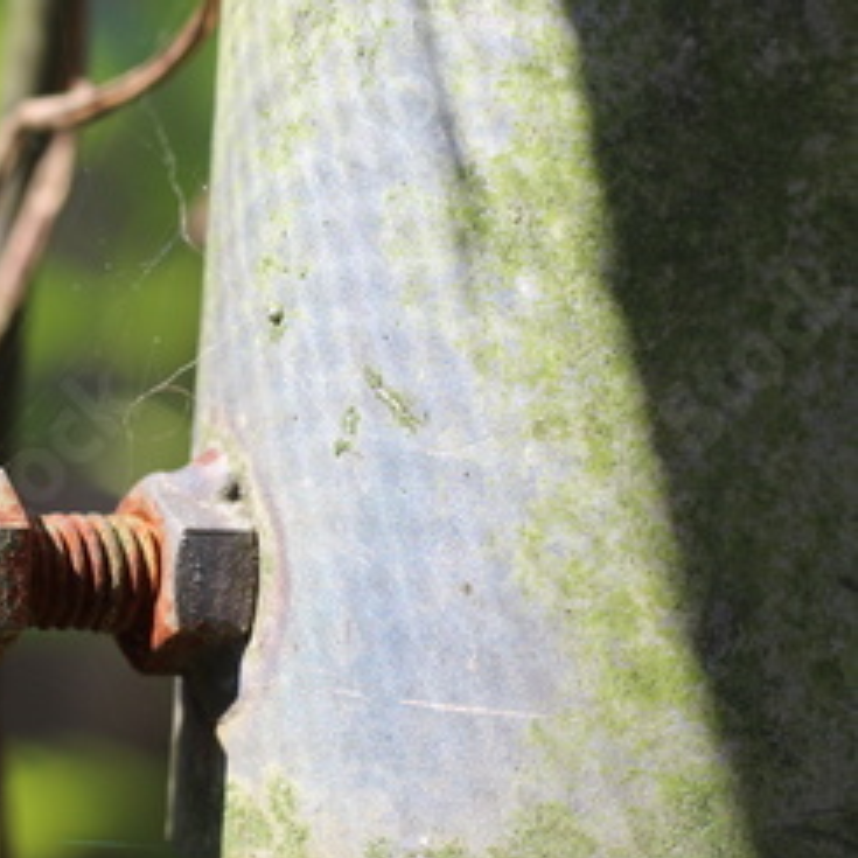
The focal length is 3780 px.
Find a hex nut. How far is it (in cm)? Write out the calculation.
Pixel: (194, 565)
Edge pixels: (180, 670), (208, 453)
Size in pixels = √((208 − 180)² + (670 − 453)²) = 219 px
True size ≈ 1.9 cm
Distance from the camera = focal length × true size ÷ size in pixels = 3780 × 1.9 ÷ 219 = 32.8 cm
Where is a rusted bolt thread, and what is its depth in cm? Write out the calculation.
Pixel: (92, 572)
Edge pixels: (33, 583), (155, 562)
Size in pixels = √((155 − 33)² + (583 − 562)²) = 124 px
True size ≈ 1.1 cm
Distance from the camera = focal length × true size ÷ size in pixels = 3780 × 1.1 ÷ 124 = 33.5 cm
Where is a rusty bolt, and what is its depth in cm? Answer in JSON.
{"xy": [78, 569], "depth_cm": 32.1}
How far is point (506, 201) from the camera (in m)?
0.30
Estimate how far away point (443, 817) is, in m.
0.30
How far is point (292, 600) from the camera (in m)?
0.32
